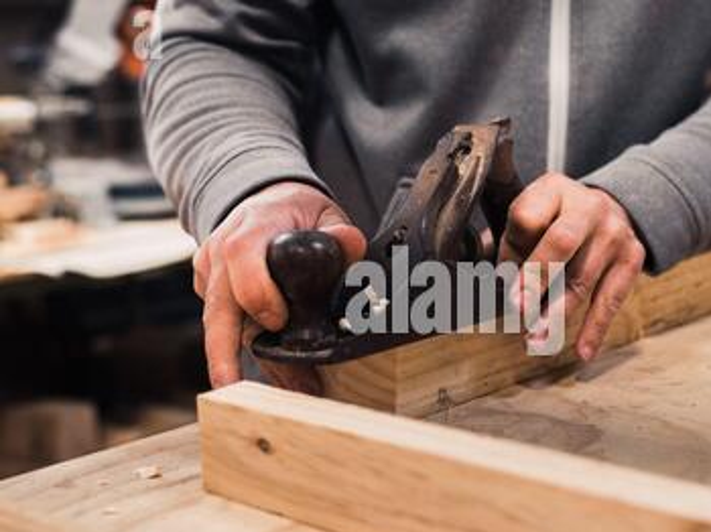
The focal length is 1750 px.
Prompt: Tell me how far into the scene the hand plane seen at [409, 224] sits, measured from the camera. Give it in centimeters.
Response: It's about 101.5 cm away.

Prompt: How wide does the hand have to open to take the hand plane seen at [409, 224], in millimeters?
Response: The hand plane seen at [409, 224]: about 75 mm.

